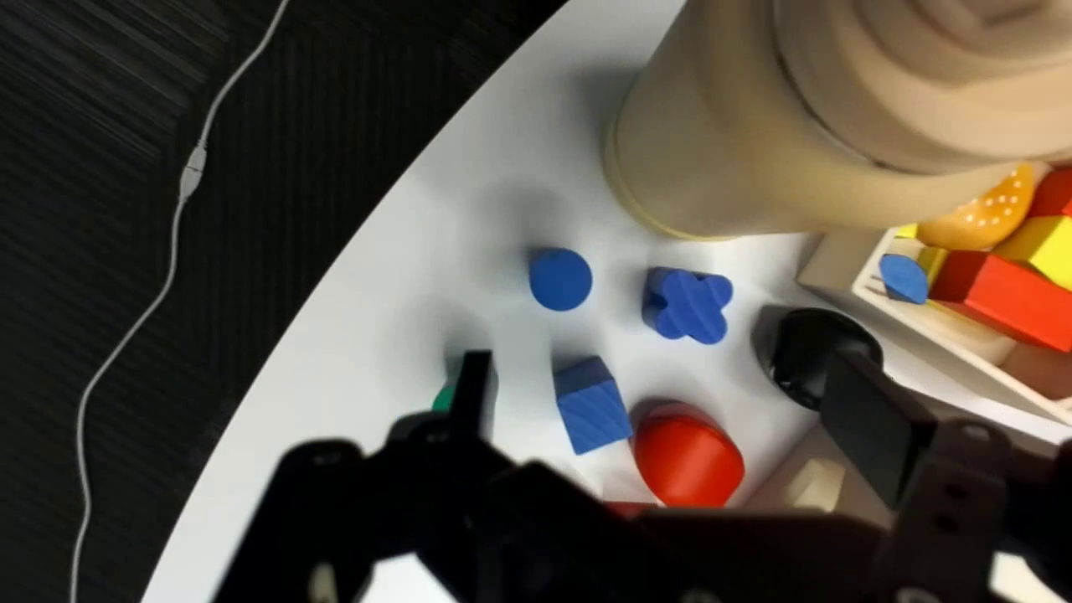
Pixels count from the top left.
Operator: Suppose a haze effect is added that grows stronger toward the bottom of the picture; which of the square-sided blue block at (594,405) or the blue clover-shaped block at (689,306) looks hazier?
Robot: The square-sided blue block.
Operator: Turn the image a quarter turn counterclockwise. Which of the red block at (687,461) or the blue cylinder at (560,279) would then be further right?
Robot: The red block.
